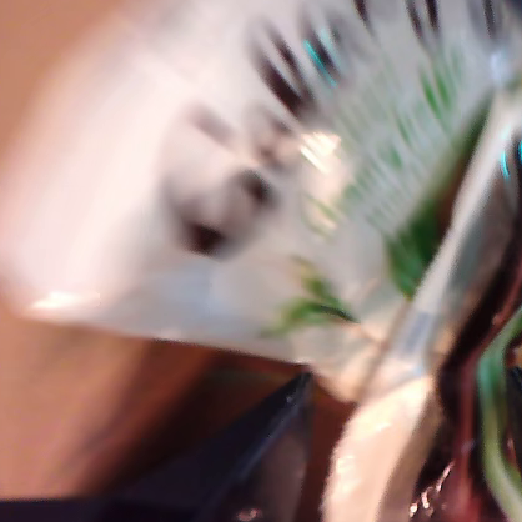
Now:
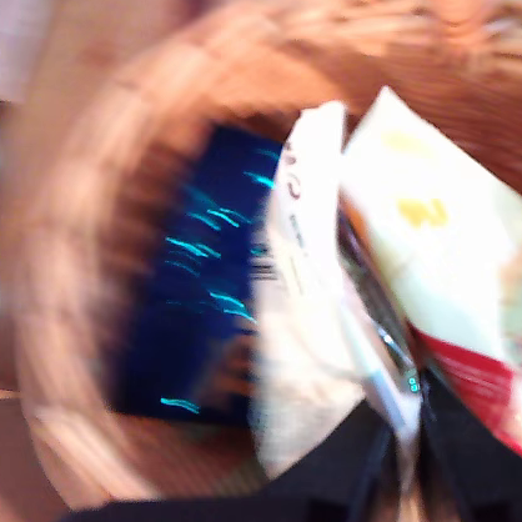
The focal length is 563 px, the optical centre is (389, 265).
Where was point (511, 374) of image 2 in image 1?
out of view
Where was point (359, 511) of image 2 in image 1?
on the gripper
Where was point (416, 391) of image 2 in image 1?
moved
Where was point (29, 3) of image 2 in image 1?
out of view
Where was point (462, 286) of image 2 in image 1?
out of view
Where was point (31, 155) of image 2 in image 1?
out of view
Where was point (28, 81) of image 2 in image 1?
out of view
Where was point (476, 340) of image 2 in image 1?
out of view
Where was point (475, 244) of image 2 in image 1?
out of view
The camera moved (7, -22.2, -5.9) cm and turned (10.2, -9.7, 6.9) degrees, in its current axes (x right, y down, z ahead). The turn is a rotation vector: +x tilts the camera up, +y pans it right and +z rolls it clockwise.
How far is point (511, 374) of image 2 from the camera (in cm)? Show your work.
Match in image 1: out of view, so can't triangulate
Depth by eye: about 12.0 cm
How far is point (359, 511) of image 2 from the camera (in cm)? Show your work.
Match in image 1: it moves with the camera, so can't triangulate
Depth by eye: about 7.9 cm
